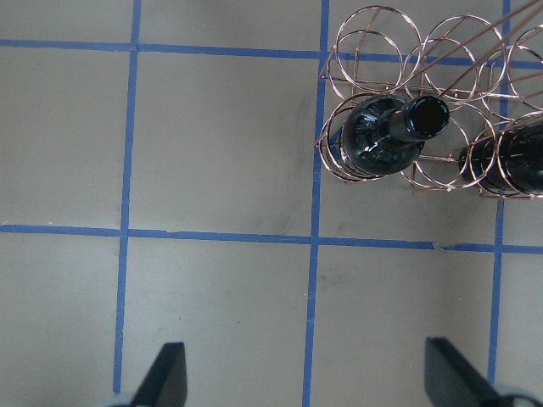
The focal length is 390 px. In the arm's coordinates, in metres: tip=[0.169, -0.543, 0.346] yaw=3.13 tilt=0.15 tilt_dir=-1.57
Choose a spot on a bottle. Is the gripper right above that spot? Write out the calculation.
Bottle: at (385, 131)
Going straight down, the gripper lands at: (284, 263)
Offset right in the image ≈ 0.076 m
Offset up in the image ≈ 0.122 m
Image right, in the arm's axes = (cos(yaw), sin(yaw)) = (cos(3.13), sin(3.13)) = (-1.000, 0.012)
Image up, in the arm's axes = (-sin(yaw), cos(yaw)) = (-0.012, -1.000)
Move = offset right · image right + offset up · image up = 0.076 · (-1.000, 0.012) + 0.122 · (-0.012, -1.000) = (-0.077, -0.121) m
Goal = tip + move = (0.169, -0.543) + (-0.077, -0.121) = (0.092, -0.664) m
Distance to move = √((-0.077)² + (-0.121)²) = 0.143 m
Lined up (within 0.02 m)? 0.143 ≥ 0.02, so no
